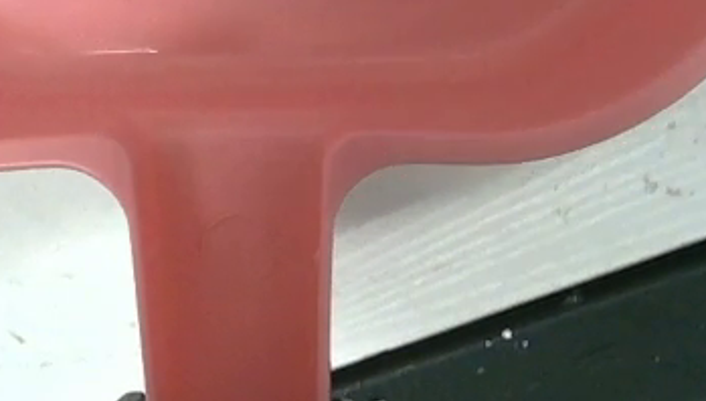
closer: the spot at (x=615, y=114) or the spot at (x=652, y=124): spot at (x=615, y=114)
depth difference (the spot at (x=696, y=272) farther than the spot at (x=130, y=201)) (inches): 3.1
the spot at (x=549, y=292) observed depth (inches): 7.5
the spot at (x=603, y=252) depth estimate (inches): 7.3
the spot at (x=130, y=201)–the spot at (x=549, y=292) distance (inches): 4.3
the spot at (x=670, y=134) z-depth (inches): 6.7
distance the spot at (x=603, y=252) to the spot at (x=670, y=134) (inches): 1.1
